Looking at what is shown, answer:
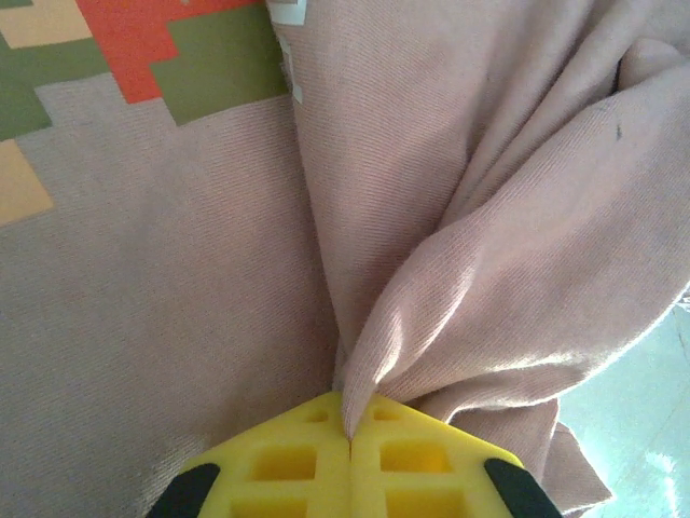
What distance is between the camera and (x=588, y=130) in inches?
3.82

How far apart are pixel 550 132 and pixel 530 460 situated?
87mm

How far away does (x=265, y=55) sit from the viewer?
0.097 meters

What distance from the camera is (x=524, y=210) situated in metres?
0.091

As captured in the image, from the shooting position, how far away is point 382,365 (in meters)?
0.078

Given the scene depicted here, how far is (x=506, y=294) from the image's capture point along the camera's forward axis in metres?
0.093

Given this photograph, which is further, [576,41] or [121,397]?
[576,41]

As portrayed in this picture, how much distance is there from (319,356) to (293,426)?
3.1 centimetres

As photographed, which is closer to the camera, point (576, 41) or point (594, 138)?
point (594, 138)

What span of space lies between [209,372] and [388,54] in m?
0.081

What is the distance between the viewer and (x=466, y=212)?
10.3 cm

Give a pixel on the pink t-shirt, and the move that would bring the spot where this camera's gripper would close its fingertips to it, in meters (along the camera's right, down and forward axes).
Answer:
(485, 216), offset (0.027, -0.044, -0.006)

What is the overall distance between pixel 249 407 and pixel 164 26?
0.084m

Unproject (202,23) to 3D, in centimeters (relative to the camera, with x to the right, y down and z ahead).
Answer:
(-3.1, -5.0, 8.9)

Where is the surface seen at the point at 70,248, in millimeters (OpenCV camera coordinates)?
(-51, -2, 79)

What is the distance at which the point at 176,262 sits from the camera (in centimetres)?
8.8

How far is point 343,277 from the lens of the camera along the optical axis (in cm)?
9.5

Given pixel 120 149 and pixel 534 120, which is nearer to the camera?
pixel 120 149
